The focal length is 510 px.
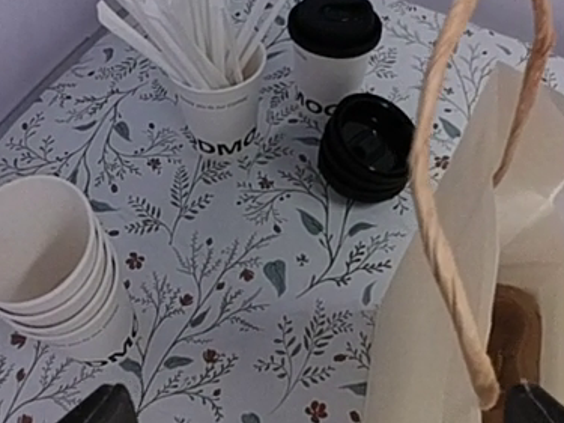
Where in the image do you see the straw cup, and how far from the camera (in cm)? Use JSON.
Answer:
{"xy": [217, 106], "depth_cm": 42.0}

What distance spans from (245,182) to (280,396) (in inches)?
8.04

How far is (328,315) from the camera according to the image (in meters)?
0.417

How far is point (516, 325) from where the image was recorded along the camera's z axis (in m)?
0.318

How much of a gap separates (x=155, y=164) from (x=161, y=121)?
5.9 cm

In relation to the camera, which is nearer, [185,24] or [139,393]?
[139,393]

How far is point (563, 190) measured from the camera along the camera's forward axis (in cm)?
13.9

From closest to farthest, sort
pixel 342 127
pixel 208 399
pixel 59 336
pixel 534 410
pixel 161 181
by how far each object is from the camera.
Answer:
pixel 534 410 < pixel 59 336 < pixel 208 399 < pixel 342 127 < pixel 161 181

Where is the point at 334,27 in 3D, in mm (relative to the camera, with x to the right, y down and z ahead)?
(46, -162, 432)

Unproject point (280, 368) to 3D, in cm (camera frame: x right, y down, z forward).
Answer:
(-0.2, 12.3, 39.3)

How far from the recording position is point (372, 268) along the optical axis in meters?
0.441

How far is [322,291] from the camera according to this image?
0.429 meters

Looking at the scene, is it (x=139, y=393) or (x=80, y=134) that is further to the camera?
(x=80, y=134)

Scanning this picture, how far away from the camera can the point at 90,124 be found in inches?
20.73

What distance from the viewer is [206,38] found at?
42.9 cm

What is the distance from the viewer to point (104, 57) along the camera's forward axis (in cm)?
58.4

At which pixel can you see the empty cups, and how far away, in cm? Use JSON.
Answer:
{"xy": [44, 261], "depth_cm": 33.3}

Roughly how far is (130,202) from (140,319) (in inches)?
4.69
